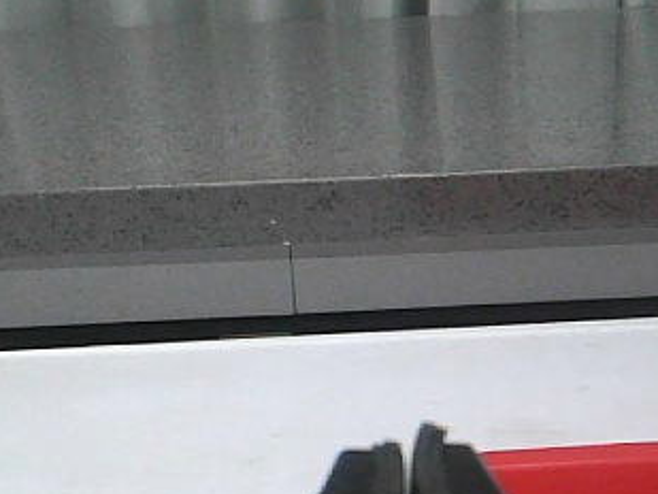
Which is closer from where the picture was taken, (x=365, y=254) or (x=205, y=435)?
(x=205, y=435)

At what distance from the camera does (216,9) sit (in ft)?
4.035

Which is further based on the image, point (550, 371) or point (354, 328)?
point (354, 328)

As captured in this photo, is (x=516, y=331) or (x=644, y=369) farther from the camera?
(x=516, y=331)

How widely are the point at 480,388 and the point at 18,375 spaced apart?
0.266 metres

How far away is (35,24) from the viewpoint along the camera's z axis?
1210 millimetres

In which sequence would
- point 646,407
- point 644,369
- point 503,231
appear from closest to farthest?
point 646,407
point 644,369
point 503,231

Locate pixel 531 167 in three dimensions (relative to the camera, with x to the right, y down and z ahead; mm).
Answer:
(119, -47, 611)

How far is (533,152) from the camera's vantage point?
64.0 centimetres

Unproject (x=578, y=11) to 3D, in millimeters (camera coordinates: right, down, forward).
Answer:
(283, -267, 1178)

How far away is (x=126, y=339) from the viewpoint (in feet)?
2.155

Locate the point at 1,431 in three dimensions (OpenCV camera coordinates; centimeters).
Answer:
(-17.0, 9.6, 55.7)

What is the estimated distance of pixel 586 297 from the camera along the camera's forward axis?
64.0cm

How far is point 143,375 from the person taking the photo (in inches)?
23.86

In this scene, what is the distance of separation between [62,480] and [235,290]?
174 millimetres

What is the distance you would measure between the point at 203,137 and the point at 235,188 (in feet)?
0.383

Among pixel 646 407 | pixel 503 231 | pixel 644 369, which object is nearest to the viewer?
pixel 646 407

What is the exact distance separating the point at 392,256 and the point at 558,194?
0.106 m

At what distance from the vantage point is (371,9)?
1217 millimetres

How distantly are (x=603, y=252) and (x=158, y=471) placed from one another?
295 millimetres

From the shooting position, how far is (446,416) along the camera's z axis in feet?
1.770

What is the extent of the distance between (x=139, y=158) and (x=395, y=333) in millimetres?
197

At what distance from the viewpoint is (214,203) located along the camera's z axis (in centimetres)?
61.7
